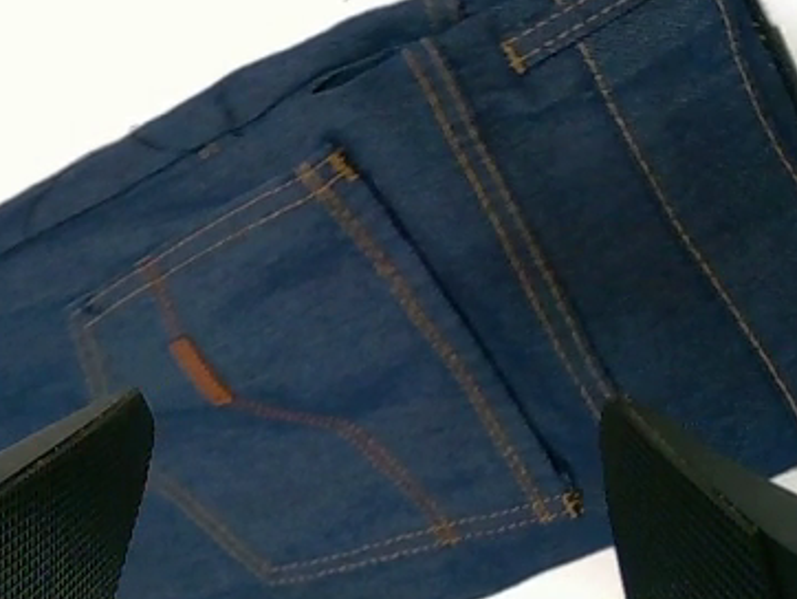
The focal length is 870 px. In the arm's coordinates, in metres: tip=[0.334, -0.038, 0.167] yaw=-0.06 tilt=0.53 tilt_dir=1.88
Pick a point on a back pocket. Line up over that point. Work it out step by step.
Back pocket: at (342, 430)
Where the gripper would land: (470, 217)
Gap right in the picture ~ -0.045 m
Gap up in the picture ~ -0.086 m
Picture right, in the arm's axes = (cos(yaw), sin(yaw)) = (cos(-0.06), sin(-0.06)) = (0.998, -0.060)
Picture up, in the arm's axes = (-sin(yaw), cos(yaw)) = (0.060, 0.998)
Move = gap right * picture right + gap up * picture up = -0.045 * (0.998, -0.060) + (-0.086) * (0.060, 0.998) = (-0.050, -0.083) m
Target = tip + move = (0.334, -0.038) + (-0.050, -0.083) = (0.284, -0.121) m
Distance to move = sqrt((-0.050)**2 + (-0.083)**2) = 0.097 m
Lined up before moving (within 0.02 m)? 0.097 >= 0.02, so no
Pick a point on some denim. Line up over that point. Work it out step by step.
Denim: at (536, 192)
Where the gripper would land: (470, 217)
Gap right in the picture ~ 0.019 m
Gap up in the picture ~ 0.007 m
Picture right, in the arm's axes = (cos(yaw), sin(yaw)) = (cos(-0.06), sin(-0.06)) = (0.998, -0.060)
Picture up, in the arm's axes = (-sin(yaw), cos(yaw)) = (0.060, 0.998)
Move = gap right * picture right + gap up * picture up = 0.019 * (0.998, -0.060) + 0.007 * (0.060, 0.998) = (0.019, 0.006) m
Target = tip + move = (0.334, -0.038) + (0.019, 0.006) = (0.353, -0.032) m
Distance to move = sqrt(0.019**2 + 0.006**2) = 0.01992 m
Lined up before moving (within 0.02 m)? 0.01992 < 0.02, so yes
